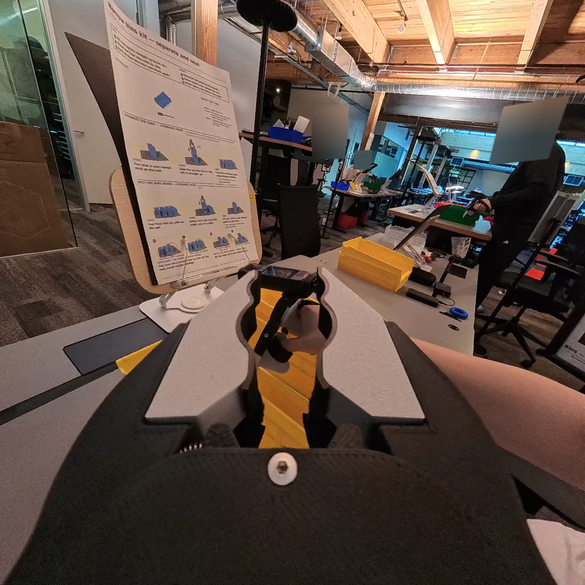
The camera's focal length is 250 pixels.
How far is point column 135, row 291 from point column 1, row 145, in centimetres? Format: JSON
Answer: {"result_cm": 133.1}
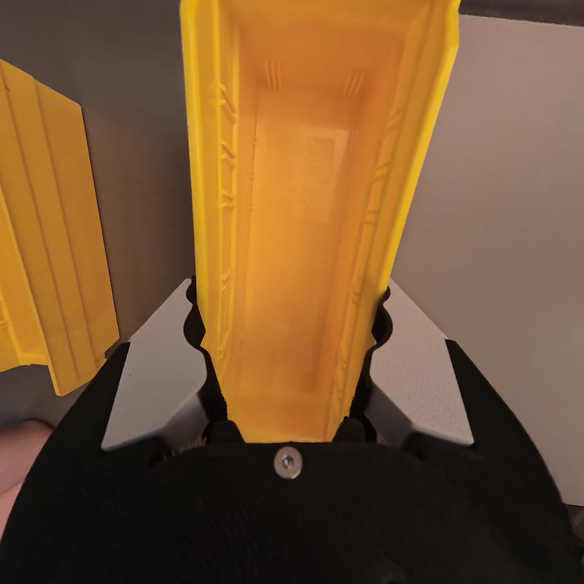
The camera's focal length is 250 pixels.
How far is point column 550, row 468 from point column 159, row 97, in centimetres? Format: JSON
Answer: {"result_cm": 71.0}
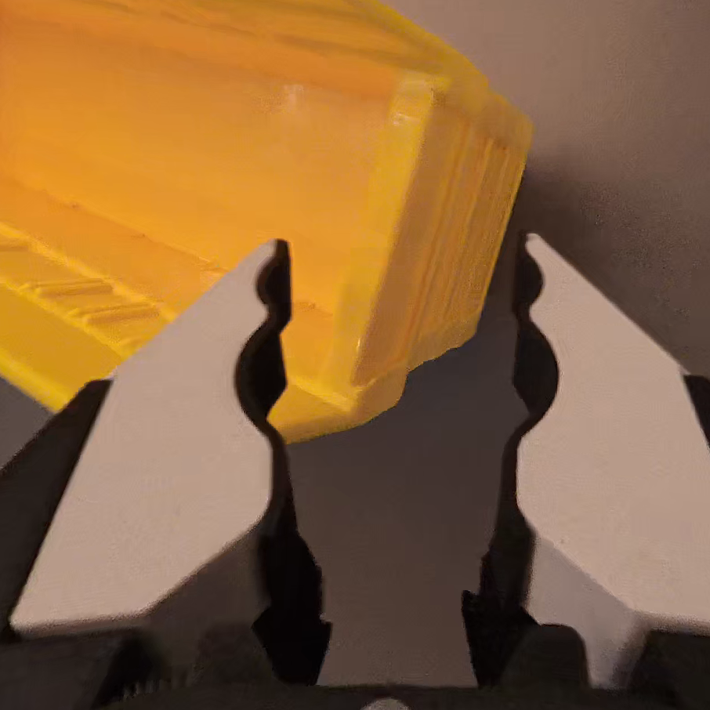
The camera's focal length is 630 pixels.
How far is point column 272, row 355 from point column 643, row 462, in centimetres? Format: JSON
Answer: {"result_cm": 6.1}
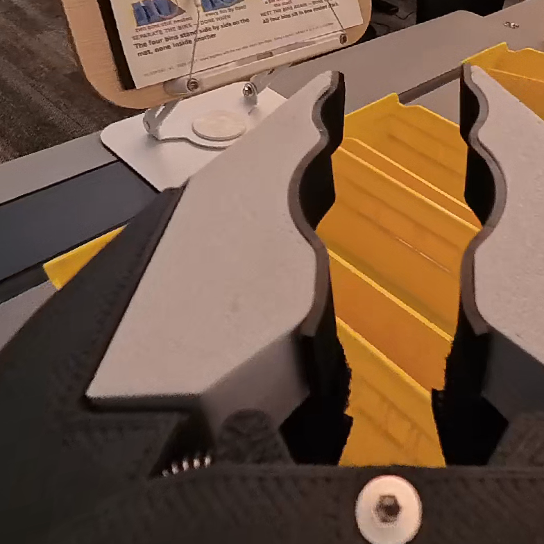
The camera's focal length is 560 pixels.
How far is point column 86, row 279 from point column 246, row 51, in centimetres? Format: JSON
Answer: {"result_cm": 49.5}
